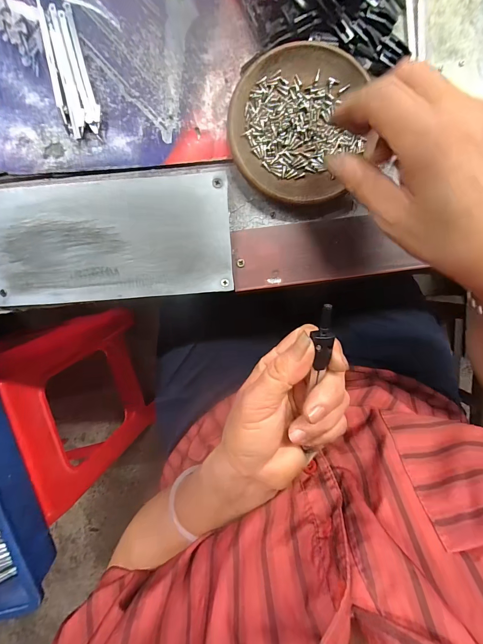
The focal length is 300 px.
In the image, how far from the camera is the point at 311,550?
212 millimetres

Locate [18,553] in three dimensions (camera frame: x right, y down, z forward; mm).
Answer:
(-289, 300, 390)

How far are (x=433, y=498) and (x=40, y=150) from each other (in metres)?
0.388

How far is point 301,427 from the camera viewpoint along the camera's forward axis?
0.198 meters

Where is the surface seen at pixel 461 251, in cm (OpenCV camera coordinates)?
(11.7, -3.8, 16.0)

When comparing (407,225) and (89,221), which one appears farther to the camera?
(89,221)

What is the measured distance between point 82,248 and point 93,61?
144 millimetres

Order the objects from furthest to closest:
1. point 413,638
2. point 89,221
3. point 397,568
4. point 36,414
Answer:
point 36,414 → point 89,221 → point 397,568 → point 413,638

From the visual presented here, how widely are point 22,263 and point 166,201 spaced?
0.127m

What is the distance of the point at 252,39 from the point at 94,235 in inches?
7.83

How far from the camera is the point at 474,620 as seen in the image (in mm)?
156

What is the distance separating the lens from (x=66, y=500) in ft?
1.650

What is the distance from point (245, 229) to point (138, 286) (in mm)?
101

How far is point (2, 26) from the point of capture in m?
0.230

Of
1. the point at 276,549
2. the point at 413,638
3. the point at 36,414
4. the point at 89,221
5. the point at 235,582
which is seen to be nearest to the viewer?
the point at 413,638

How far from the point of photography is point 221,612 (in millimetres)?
177

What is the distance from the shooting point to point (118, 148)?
0.243 meters

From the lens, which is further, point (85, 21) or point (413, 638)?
point (85, 21)

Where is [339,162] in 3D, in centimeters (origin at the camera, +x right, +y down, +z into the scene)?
(6.2, -10.1, 19.0)

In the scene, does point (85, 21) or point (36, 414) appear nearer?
point (85, 21)

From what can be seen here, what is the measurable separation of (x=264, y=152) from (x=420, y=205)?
0.131 meters

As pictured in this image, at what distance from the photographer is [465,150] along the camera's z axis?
14.3 cm

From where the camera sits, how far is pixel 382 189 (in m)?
0.174
